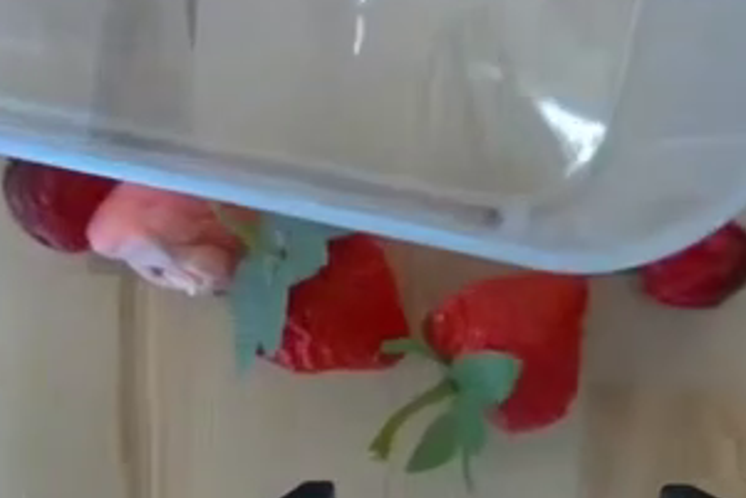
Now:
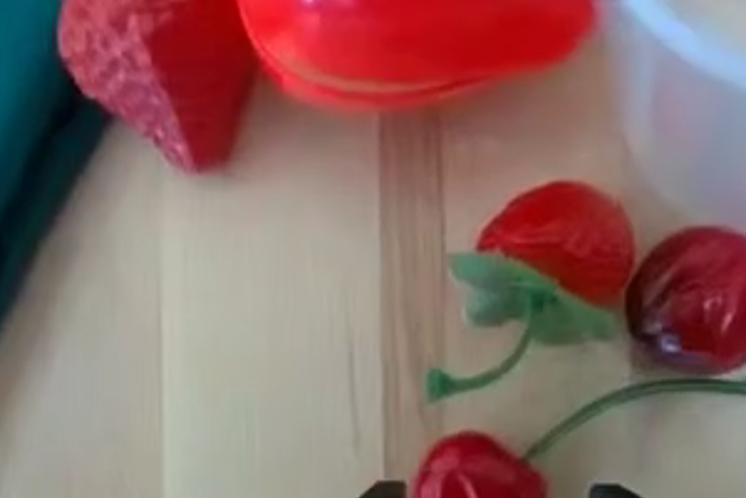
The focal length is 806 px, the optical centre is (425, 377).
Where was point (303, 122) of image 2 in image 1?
out of view
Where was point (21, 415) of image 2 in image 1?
out of view
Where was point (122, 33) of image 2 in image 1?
out of view
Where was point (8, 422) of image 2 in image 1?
out of view
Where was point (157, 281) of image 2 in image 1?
out of view
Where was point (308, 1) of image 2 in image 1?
out of view
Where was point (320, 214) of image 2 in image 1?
out of view
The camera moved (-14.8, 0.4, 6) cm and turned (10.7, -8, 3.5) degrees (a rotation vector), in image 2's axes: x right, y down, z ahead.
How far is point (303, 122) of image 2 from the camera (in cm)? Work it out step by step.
Same point in image 1: out of view, so can't triangulate
Depth by eye ≈ 15.1 cm
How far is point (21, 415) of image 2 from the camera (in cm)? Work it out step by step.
Same point in image 1: out of view, so can't triangulate
Depth by eye ≈ 16.1 cm
